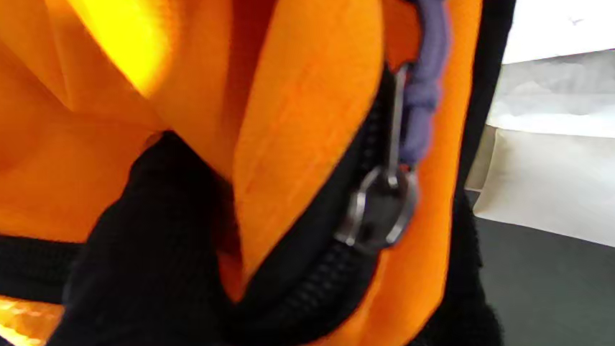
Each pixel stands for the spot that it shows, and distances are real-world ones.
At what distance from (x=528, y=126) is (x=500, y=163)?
0.066 meters

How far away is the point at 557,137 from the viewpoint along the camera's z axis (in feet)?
1.950

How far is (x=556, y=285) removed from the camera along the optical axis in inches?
20.92

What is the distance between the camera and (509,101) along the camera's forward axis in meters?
0.628

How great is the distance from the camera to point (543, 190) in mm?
584

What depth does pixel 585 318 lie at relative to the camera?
50.1 cm

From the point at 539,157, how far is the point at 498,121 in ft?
0.269

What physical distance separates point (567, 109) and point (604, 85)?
0.160 feet

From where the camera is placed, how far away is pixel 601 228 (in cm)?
52.9

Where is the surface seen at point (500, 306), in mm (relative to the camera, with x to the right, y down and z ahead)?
(259, 180, 553)

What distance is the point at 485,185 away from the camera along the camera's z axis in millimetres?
636

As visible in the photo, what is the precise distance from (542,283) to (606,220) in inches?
4.32

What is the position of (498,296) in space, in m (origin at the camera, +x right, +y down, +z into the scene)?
(0.259, 0.169, 0.559)

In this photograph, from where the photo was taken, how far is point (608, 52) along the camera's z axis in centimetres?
54.6

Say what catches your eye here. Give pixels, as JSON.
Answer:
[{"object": "zipper slider", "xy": [379, 211]}]
